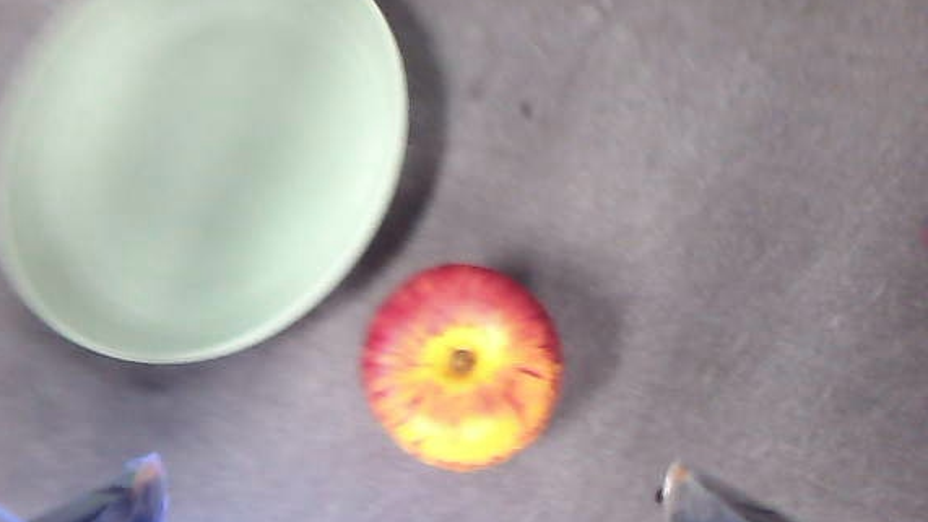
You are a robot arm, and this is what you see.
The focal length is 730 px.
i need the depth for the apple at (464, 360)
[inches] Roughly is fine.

9

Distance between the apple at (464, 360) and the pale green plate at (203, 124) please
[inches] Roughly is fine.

8

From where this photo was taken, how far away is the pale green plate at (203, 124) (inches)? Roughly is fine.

14

